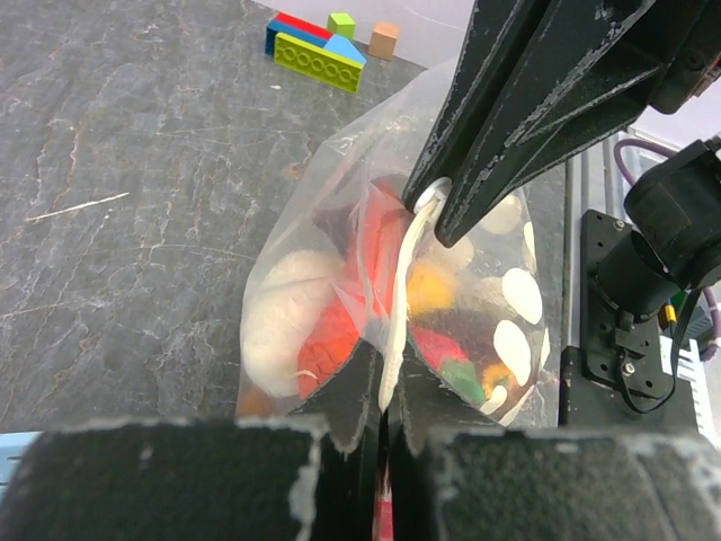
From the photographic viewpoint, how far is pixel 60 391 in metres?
0.296

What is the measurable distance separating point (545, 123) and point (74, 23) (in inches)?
21.26

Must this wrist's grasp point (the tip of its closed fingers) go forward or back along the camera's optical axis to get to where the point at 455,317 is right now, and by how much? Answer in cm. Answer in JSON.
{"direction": "forward", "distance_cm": 3.9}

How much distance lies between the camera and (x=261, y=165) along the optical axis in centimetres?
44.0

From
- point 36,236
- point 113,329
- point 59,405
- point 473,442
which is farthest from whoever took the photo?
point 36,236

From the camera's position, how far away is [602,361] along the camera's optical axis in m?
0.379

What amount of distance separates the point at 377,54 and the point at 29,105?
1.184ft

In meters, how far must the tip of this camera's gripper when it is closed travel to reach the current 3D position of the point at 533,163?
0.071

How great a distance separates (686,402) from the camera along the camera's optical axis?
14.81 inches

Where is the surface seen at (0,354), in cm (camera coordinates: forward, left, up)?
(30.2, 21.3, -5.0)

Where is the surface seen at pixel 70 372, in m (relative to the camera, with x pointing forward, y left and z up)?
(0.303, 0.174, -0.061)

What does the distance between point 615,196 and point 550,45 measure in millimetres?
483

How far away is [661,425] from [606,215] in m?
0.220

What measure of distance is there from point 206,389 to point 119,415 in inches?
1.94

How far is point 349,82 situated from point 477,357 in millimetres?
420

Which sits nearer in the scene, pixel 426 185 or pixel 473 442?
pixel 473 442

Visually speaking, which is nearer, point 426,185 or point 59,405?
point 426,185

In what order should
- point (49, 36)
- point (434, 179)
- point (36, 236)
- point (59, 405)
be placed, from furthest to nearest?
point (49, 36) → point (36, 236) → point (59, 405) → point (434, 179)

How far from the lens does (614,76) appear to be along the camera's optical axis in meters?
0.131

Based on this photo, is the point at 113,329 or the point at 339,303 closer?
the point at 339,303

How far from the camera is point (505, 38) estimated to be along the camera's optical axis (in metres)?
0.117

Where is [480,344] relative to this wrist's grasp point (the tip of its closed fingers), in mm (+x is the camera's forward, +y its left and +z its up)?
(39, -39, -10)

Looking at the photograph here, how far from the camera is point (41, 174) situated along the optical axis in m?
0.385

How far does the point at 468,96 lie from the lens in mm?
128

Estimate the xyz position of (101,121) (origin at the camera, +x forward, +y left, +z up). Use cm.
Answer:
(43.0, 22.0, 12.8)

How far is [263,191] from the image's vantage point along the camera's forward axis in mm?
422

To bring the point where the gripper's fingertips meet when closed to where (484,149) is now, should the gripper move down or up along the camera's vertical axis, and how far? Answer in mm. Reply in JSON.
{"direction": "up", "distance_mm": 52}
